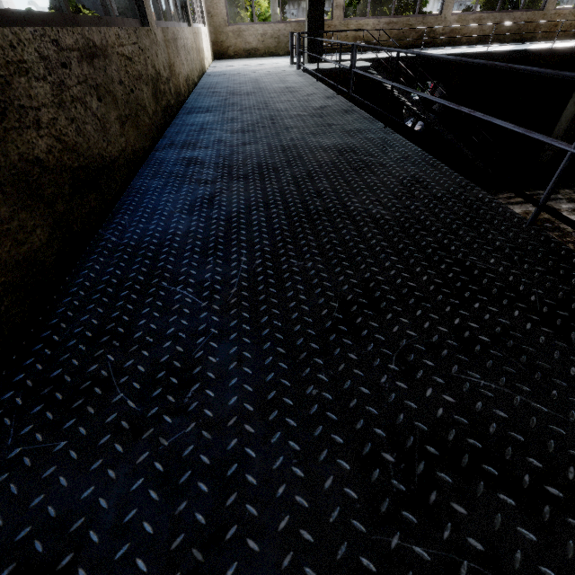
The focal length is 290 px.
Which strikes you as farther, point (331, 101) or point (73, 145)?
point (331, 101)

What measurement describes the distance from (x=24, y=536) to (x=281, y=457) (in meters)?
0.63

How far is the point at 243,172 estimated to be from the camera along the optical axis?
92.3 inches

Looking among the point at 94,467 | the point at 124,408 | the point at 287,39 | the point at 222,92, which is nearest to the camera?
the point at 94,467

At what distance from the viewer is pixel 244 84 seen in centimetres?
596

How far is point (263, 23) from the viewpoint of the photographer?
1018 centimetres

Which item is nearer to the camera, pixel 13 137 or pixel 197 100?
pixel 13 137

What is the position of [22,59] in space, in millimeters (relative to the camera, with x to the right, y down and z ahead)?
(-1187, -1022, 1290)

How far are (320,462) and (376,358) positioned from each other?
396mm

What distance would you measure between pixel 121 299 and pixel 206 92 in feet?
18.0

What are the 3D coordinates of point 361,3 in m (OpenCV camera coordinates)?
(5.52, -21.17, 21.41)

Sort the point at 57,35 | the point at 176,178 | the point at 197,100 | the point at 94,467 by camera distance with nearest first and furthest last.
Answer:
the point at 94,467 < the point at 57,35 < the point at 176,178 < the point at 197,100

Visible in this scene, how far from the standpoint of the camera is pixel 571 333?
3.48 feet

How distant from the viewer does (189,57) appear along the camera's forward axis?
5.52 m

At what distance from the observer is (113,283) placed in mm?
1369

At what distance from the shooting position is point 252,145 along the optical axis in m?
2.86

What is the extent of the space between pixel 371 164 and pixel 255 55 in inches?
449

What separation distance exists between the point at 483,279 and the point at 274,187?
1457mm

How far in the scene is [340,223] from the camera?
1.70 m

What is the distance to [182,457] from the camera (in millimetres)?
801

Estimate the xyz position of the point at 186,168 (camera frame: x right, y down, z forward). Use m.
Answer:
(-0.87, -1.02, 2.46)

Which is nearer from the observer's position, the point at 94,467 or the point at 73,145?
the point at 94,467

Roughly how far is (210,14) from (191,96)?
7.63 metres
